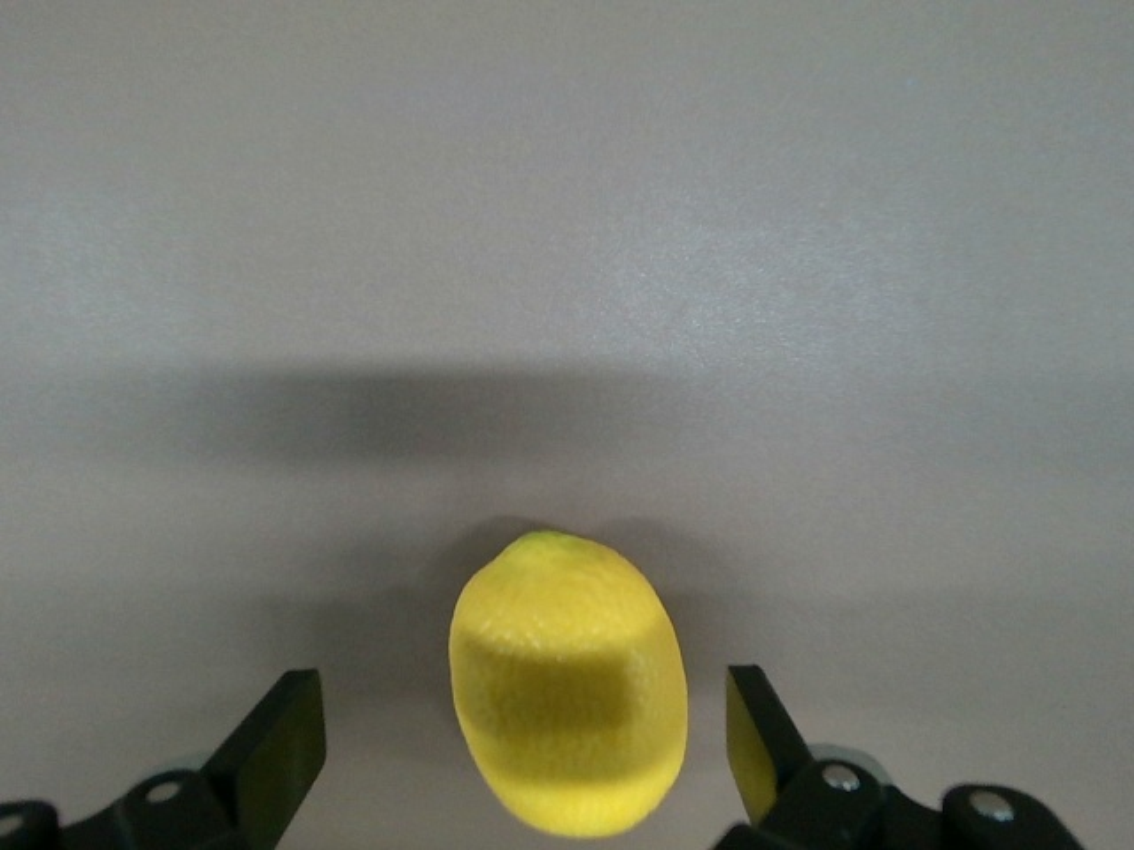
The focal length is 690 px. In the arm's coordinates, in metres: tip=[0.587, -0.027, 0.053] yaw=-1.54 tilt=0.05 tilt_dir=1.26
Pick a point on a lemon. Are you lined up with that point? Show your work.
Lemon: at (564, 656)
Spot straight below the gripper: (528, 669)
Gap right in the picture ≈ 0.009 m
Gap up in the picture ≈ 0.003 m
Picture right, in the arm's axes = (cos(yaw), sin(yaw)) = (cos(-1.54), sin(-1.54)) = (0.031, -1.000)
Picture up, in the arm's axes = (-sin(yaw), cos(yaw)) = (1.000, 0.031)
Move = gap right × picture right + gap up × picture up = 0.009 × (0.031, -1.000) + 0.003 × (1.000, 0.031) = (0.003, -0.009) m
Goal = tip + move = (0.587, -0.027) + (0.003, -0.009) = (0.590, -0.036) m
Distance to move = √(0.003² + (-0.009)²) = 0.009 m
Lined up (within 0.02 m)? 0.009 < 0.02, so yes
